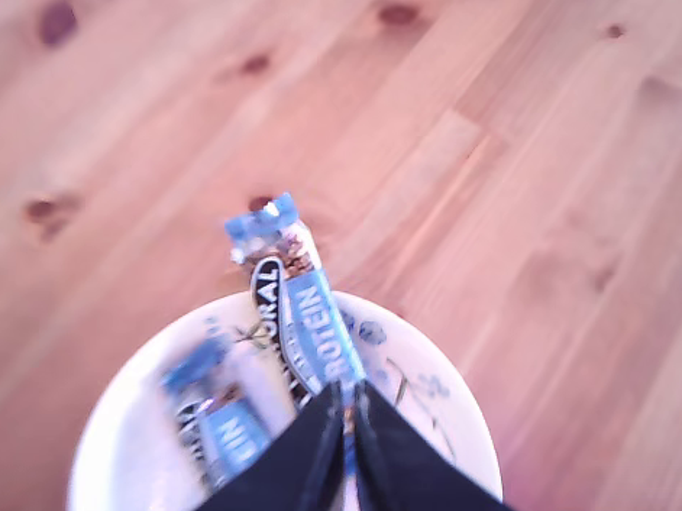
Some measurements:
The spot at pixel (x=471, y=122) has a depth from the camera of forty-five centimetres.
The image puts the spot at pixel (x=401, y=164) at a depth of forty-three centimetres.
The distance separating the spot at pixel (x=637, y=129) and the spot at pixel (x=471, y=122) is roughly eleven centimetres.
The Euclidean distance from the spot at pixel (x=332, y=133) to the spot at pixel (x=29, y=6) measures twenty-four centimetres.
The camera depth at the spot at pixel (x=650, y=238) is forty-two centimetres.
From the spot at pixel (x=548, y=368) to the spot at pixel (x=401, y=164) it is sixteen centimetres.
